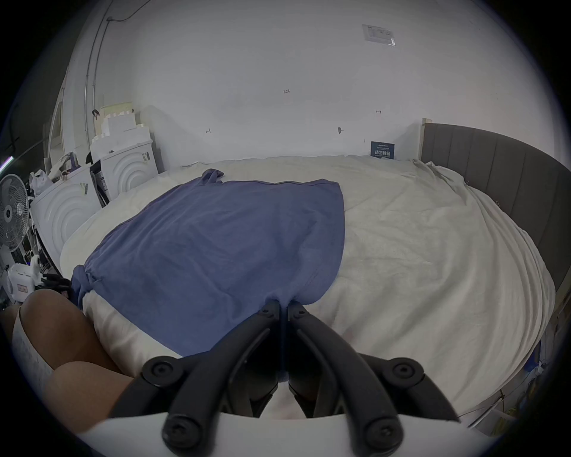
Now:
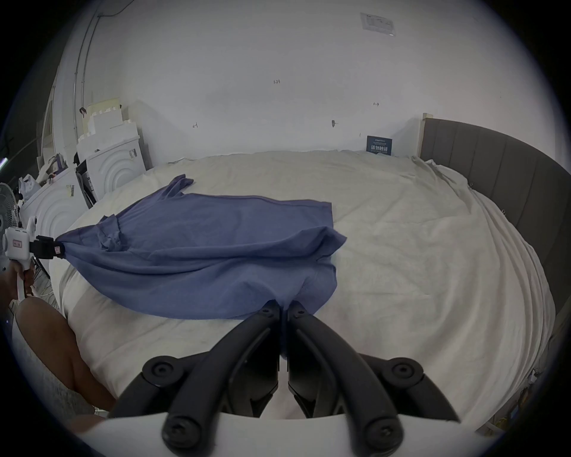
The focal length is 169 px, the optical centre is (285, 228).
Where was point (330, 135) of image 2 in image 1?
[336, 141]
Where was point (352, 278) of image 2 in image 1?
[367, 248]
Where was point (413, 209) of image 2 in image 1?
[413, 202]
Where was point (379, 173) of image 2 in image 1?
[382, 174]
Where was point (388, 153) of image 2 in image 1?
[391, 157]
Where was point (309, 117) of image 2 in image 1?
[317, 124]
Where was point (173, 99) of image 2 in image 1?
[186, 106]
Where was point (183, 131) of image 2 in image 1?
[196, 136]
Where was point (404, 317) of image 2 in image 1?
[411, 276]
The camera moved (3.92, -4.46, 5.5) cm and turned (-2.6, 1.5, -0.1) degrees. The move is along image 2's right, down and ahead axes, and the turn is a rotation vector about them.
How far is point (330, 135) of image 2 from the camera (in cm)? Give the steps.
Match in image 1: (336, 141)
Lens distortion: too large to triangulate
Depth ≈ 92.7 cm
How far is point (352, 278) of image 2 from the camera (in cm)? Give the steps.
Match in image 1: (367, 248)
Lens distortion: too large to triangulate
Depth ≈ 20.3 cm
